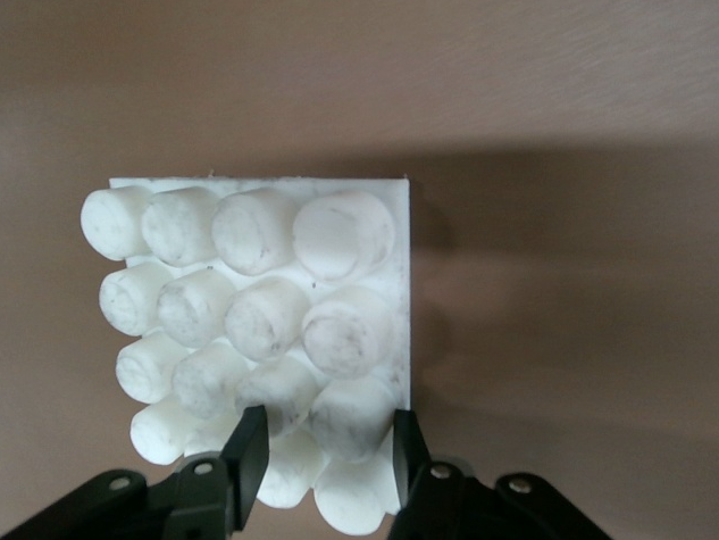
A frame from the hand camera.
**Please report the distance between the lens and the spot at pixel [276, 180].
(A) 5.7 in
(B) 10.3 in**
A

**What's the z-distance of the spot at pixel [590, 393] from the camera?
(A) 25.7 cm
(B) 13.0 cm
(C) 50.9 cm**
B

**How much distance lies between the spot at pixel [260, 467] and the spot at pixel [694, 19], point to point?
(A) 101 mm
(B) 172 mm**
B

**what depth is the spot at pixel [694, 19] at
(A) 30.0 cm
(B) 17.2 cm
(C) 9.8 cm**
C

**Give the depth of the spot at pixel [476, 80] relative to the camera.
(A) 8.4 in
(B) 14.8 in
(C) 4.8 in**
C

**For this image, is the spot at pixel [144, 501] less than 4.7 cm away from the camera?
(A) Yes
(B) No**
B

